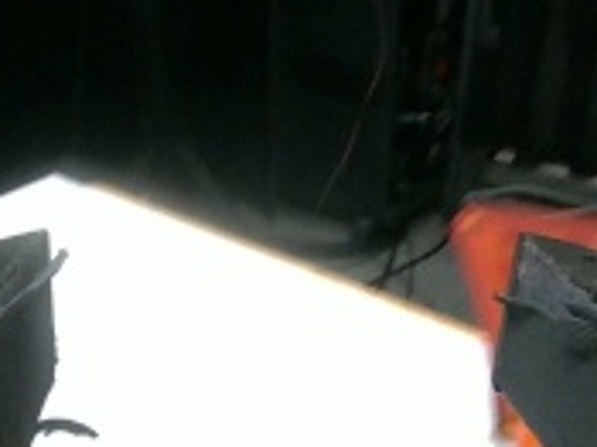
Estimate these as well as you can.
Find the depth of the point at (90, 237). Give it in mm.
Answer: 671 mm.
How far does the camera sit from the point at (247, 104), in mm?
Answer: 1636 mm.
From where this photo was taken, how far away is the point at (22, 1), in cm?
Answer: 143.3 cm.
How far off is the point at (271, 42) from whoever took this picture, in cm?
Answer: 153.1 cm.
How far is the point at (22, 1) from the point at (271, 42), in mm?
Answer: 506 mm.
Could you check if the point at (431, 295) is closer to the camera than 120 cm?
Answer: No.
